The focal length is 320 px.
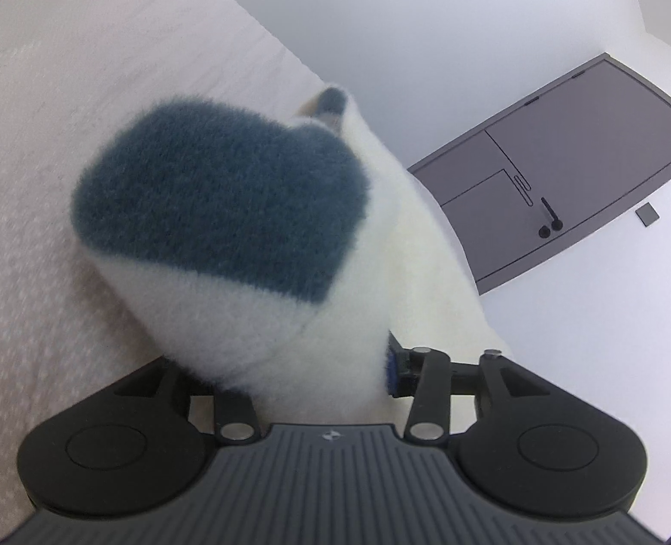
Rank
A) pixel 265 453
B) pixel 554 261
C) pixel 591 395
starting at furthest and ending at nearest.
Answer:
1. pixel 554 261
2. pixel 591 395
3. pixel 265 453

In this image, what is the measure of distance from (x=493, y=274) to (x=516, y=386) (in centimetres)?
137.9

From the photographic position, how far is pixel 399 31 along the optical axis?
1.053 metres

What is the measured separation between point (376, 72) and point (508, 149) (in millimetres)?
823

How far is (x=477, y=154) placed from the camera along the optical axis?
5.223ft

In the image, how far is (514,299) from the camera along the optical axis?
1.185 m

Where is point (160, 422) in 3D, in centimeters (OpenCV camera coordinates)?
(-4.0, 3.5, 6.0)

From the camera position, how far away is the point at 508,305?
119.3cm

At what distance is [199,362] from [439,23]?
5.025 feet

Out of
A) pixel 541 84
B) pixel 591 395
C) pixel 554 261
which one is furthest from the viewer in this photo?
pixel 541 84

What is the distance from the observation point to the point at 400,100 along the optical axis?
1.389 metres

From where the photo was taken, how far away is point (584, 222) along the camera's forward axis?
3.496 feet

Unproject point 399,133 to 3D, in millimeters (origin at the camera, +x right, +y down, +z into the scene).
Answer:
(343, -739, 1582)

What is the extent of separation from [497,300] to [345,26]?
4.265 ft

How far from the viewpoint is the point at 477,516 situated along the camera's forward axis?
3.8 centimetres

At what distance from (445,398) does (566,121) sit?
6.171ft

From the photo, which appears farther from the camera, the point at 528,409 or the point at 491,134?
the point at 491,134

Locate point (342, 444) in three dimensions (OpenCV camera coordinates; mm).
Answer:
(1, 36, 60)

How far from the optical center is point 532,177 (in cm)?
131.5

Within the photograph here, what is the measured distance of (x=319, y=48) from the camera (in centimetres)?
107.7

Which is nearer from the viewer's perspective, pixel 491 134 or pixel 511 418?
pixel 511 418

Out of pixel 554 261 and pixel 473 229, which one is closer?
pixel 554 261

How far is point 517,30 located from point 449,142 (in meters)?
0.813
